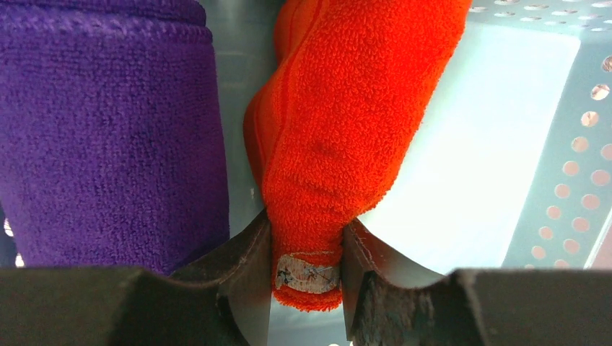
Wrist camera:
Measured from the camera, the surface at x=76, y=331 is 1.2 inches away.
Measured from the camera, the surface at x=455, y=94 is 6.6 inches away.
Measured from the camera, the surface at x=258, y=321 is 3.9 inches away.
Measured from the camera, the surface at x=461, y=321 is 1.4 inches away.
Measured from the camera, the surface at x=288, y=59 is 4.3 inches away.
Measured from the camera, the surface at x=590, y=34 is 6.6 inches away.
From the look of it, the surface at x=594, y=114 is 6.6 inches from the camera.
